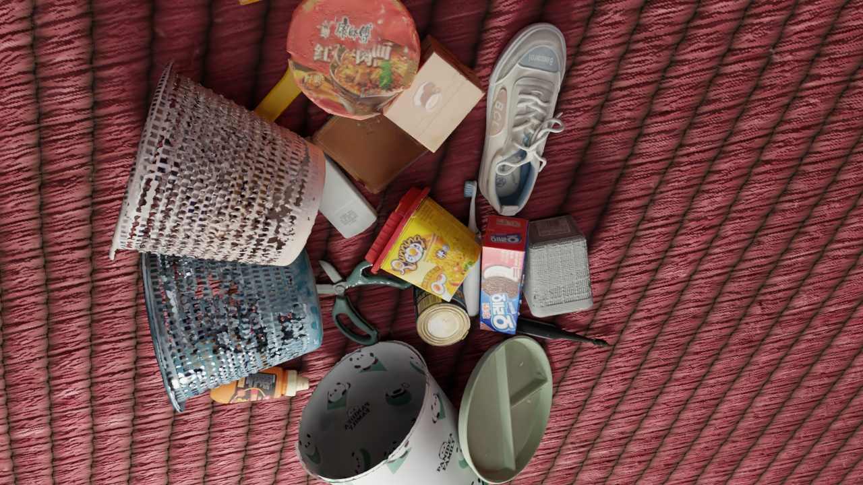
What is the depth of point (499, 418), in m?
0.951
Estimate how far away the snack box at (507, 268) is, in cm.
86.2
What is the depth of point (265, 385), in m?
0.938
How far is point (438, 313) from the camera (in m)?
0.848
